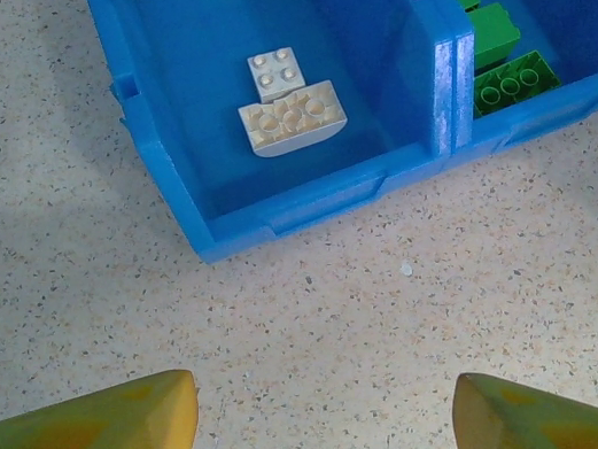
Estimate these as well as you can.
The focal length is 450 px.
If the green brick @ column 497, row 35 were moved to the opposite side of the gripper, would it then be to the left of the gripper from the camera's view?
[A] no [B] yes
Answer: B
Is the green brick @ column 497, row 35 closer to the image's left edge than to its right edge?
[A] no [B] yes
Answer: A
